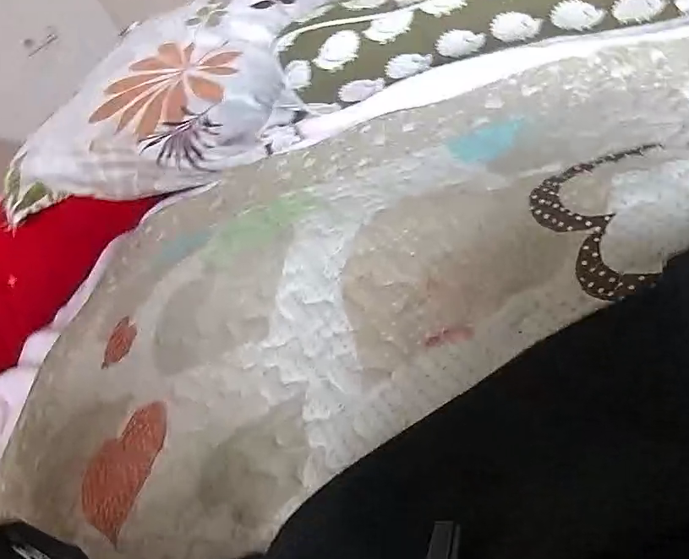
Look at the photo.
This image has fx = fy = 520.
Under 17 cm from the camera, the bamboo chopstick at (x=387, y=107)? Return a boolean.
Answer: I don't see a bamboo chopstick.
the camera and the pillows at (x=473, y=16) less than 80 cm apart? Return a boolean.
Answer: true
